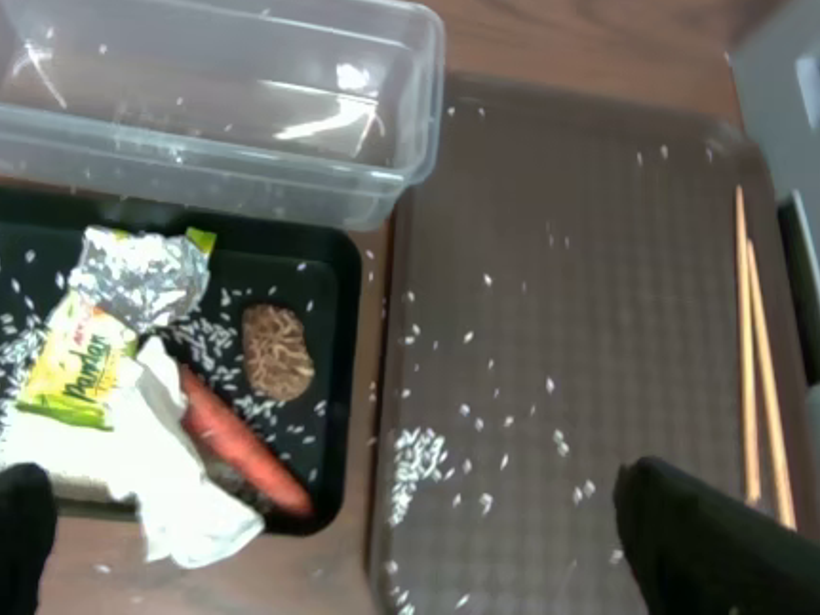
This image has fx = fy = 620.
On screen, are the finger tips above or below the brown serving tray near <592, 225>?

below

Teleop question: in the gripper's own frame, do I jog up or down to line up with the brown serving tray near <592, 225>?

down

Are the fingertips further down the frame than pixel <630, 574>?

no

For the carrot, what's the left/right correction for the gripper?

left: 2.9 inches

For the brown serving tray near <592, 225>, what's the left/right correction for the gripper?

right: 7.6 inches

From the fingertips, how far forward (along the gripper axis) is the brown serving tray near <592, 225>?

approximately 14.4 inches

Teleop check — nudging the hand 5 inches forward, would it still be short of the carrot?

yes

